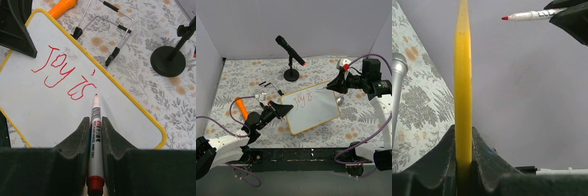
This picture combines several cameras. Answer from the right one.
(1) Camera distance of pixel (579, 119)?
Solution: approximately 73.0cm
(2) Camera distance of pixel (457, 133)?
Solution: approximately 8.9cm
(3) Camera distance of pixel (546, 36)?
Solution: approximately 71.0cm
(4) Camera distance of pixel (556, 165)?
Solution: approximately 76.6cm
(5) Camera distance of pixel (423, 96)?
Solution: approximately 58.3cm
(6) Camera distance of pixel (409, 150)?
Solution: approximately 43.3cm
